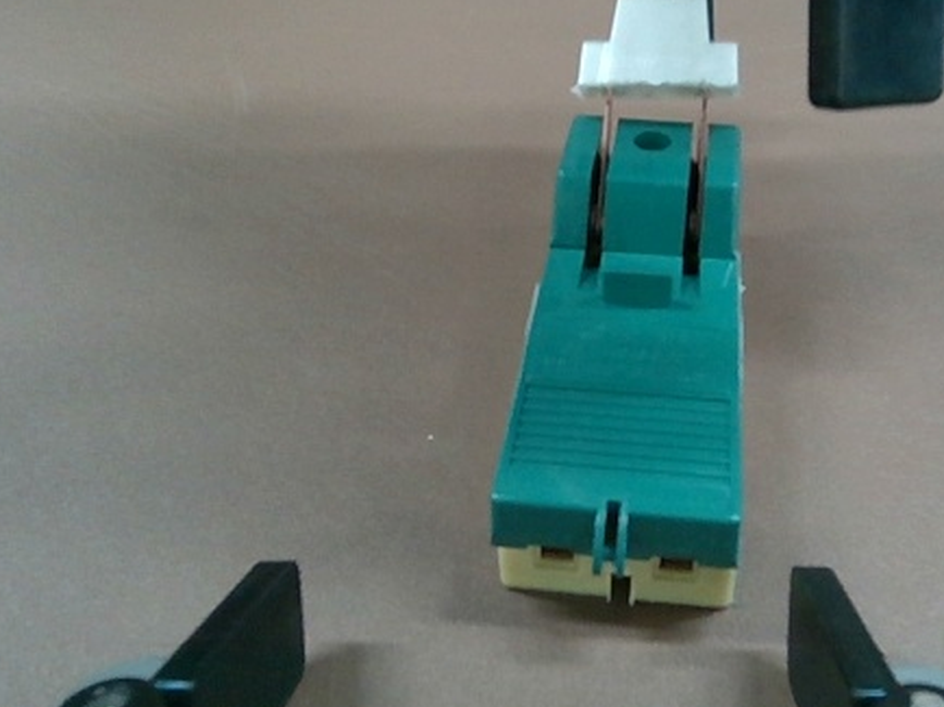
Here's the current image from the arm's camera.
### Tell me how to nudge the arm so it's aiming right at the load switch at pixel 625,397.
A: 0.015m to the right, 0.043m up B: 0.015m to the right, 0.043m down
A

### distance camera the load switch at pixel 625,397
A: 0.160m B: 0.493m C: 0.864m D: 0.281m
A

